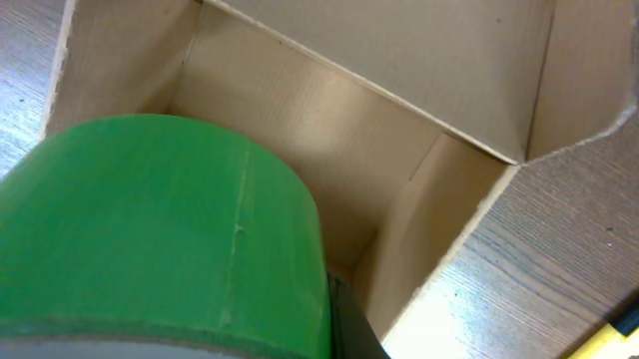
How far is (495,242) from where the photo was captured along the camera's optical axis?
246 millimetres

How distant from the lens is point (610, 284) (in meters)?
0.247

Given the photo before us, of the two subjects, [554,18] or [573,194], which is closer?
[554,18]

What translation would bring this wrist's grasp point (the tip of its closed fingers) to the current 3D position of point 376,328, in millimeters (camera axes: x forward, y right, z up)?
(75, 32, -44)

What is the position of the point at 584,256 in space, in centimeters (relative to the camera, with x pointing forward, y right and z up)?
(24.2, 20.3, -5.9)

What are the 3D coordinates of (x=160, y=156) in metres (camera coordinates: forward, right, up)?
(0.067, -0.033, 0.005)

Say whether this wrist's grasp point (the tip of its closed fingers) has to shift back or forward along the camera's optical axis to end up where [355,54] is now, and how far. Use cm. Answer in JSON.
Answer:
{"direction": "forward", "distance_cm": 3.7}

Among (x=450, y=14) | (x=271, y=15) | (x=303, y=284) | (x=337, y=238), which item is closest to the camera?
(x=303, y=284)

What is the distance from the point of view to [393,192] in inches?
9.53

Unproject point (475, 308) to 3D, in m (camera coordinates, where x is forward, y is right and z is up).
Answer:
(0.265, 0.131, -0.107)

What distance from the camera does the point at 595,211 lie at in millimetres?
232

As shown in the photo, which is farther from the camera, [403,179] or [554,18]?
[403,179]

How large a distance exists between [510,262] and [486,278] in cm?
2.2

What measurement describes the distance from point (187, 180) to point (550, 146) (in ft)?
0.431

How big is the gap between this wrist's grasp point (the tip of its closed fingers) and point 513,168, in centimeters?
9.7

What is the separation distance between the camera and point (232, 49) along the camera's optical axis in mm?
221

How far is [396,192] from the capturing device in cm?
24.2

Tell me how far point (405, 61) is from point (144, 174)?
0.370 ft

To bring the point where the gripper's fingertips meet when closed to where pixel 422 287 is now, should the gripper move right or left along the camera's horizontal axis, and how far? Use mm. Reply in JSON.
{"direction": "right", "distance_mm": 49}

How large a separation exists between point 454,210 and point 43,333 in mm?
149

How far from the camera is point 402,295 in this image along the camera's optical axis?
0.161 meters

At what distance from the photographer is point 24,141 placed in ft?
0.855

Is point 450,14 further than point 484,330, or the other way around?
point 484,330

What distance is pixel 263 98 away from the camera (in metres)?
0.229

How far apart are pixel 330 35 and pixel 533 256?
23.0 centimetres

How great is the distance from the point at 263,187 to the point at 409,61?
0.096 metres

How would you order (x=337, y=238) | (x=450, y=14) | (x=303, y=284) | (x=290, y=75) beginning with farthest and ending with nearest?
(x=337, y=238), (x=290, y=75), (x=450, y=14), (x=303, y=284)
